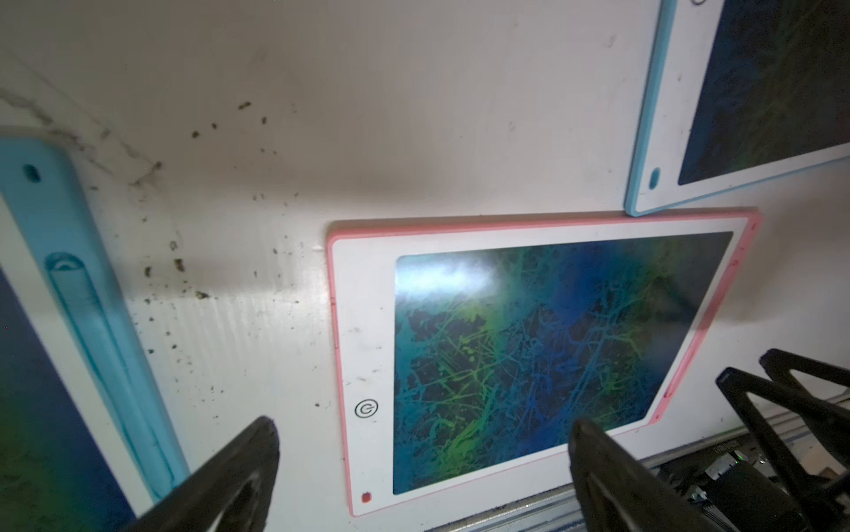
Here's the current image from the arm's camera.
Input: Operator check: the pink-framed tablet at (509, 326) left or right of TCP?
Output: right
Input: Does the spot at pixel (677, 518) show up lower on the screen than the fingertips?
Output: yes
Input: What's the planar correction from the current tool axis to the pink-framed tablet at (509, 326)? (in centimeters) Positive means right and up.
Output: (5.1, -2.1)
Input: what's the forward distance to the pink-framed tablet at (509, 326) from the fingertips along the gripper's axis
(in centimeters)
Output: 7.9
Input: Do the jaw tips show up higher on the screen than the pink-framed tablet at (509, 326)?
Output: no
